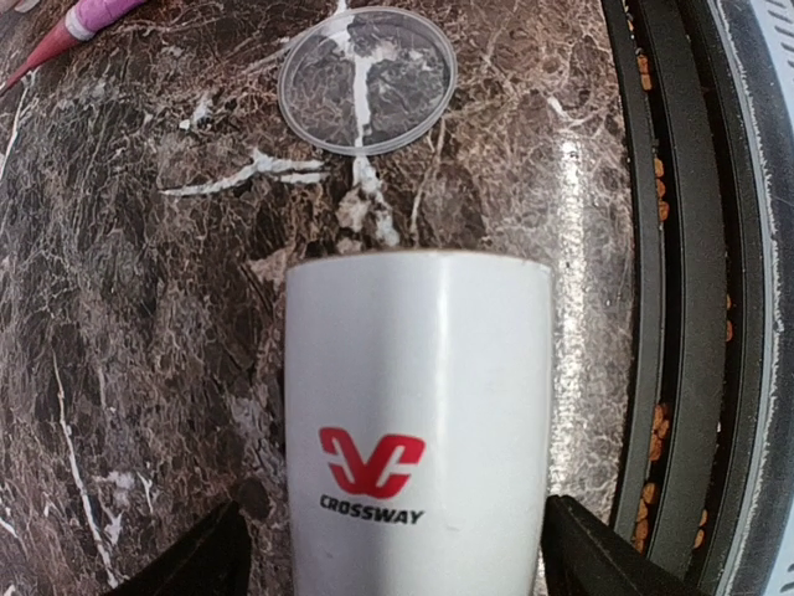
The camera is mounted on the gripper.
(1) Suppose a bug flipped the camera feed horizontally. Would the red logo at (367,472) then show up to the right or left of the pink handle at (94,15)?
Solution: left
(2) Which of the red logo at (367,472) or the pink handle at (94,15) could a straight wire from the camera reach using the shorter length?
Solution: the red logo
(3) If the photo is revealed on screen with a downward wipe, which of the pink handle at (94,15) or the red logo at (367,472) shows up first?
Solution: the pink handle
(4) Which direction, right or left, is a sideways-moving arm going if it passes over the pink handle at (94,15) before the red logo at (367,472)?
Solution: right
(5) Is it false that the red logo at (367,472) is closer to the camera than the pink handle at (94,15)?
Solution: no
